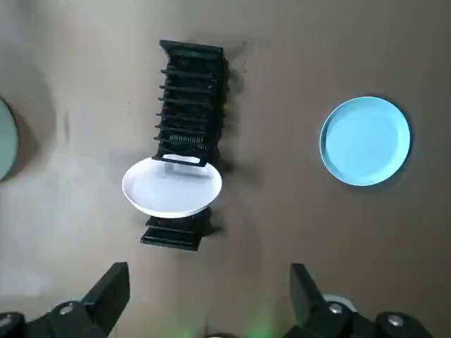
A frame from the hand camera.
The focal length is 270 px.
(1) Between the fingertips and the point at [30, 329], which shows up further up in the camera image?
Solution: the fingertips
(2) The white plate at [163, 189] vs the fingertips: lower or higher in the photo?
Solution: higher
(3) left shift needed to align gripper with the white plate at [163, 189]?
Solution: yes
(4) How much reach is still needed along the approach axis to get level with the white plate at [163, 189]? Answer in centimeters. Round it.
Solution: 37 cm
